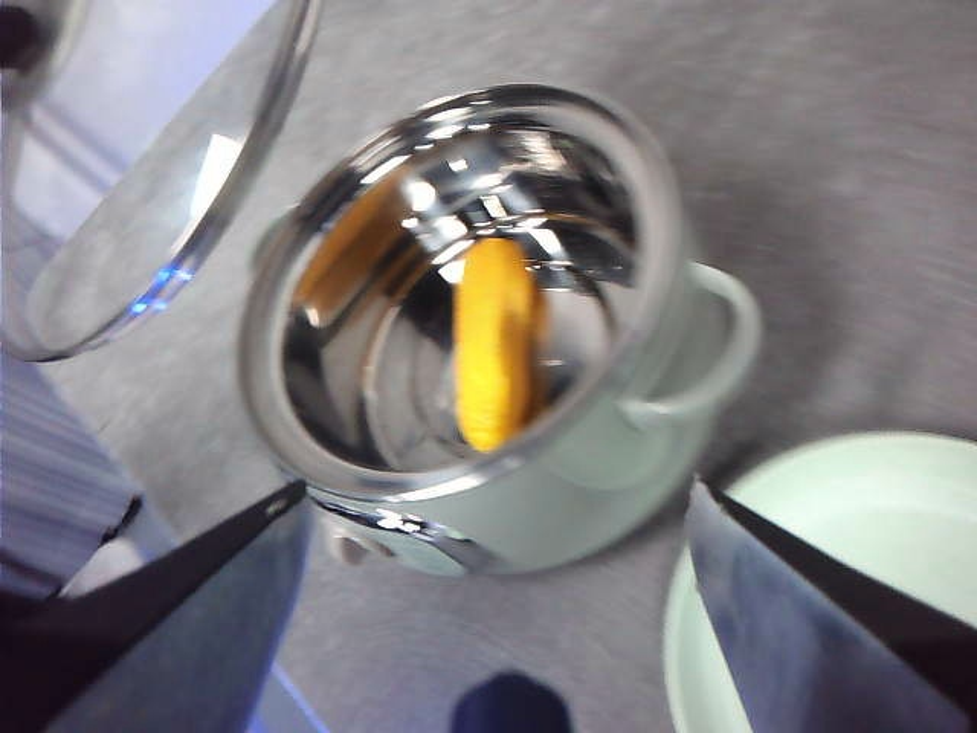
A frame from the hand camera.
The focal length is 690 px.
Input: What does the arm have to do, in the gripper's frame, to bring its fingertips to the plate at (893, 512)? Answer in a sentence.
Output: Travel 18 cm right, 11 cm down and 16 cm forward.
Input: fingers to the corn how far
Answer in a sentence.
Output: The fingertips are 23 cm from the corn.
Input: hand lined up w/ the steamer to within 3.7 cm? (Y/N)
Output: N
